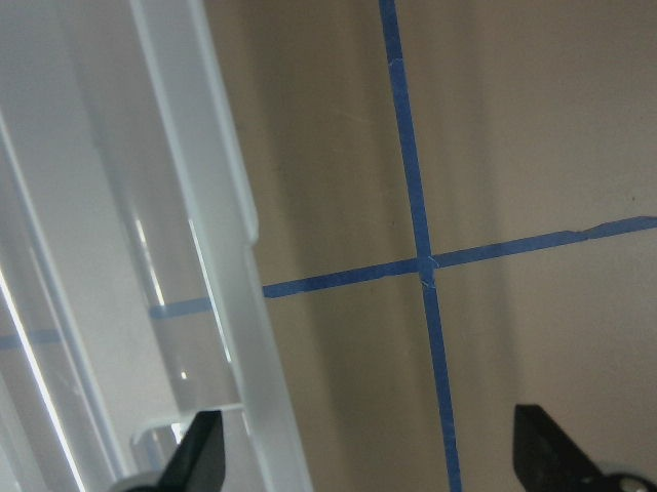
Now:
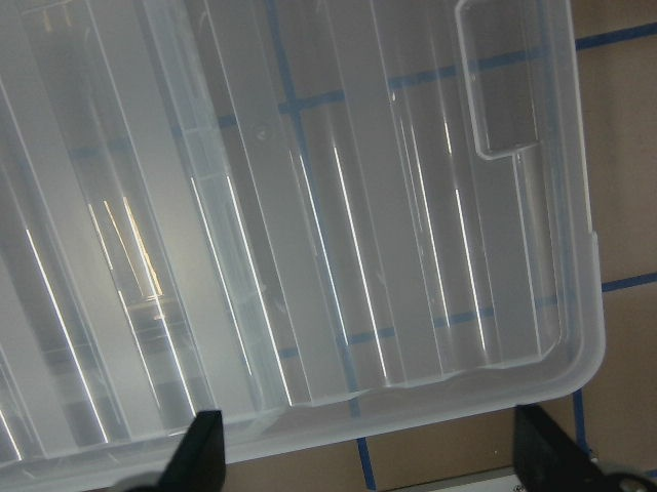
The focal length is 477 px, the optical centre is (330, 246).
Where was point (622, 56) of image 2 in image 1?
[524, 269]
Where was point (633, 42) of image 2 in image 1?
[539, 252]
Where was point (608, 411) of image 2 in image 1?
out of view
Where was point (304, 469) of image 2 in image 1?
out of view
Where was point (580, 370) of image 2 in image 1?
out of view
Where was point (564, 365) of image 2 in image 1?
out of view
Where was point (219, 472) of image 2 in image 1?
on the gripper
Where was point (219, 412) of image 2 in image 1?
on the gripper
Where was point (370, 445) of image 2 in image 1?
out of view
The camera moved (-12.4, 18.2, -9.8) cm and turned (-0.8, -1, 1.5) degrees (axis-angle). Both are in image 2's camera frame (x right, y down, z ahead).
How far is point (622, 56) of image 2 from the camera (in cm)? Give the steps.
Match in image 1: (524, 269)
Lens distortion: small
With the camera's turn undone = (524, 269) rotated by (0.8, 1, -1.5) degrees = (534, 257)
Shift in y = 257 - 56 = 201 px
Pixels from centre = 257 - 246 = 11 px
Depth = (focal length * move down - pixels from centre * move ahead) / shift = (477 * 18.2 - 11 * (-9.8)) / 201 = (8681.4 - (-107.8)) / 201 = 8789.2 / 201 = 43.7 cm
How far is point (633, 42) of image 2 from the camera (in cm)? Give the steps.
Match in image 1: (539, 252)
Lens distortion: small
With the camera's turn undone = (539, 252) rotated by (0.8, 1, -1.5) degrees = (549, 240)
Shift in y = 240 - 42 = 198 px
Pixels from centre = 240 - 246 = -6 px
Depth = (focal length * move down - pixels from centre * move ahead) / shift = (477 * 18.2 - (-6) * (-9.8)) / 198 = (8681.4 - 58.8) / 198 = 8622.6 / 198 = 43.5 cm
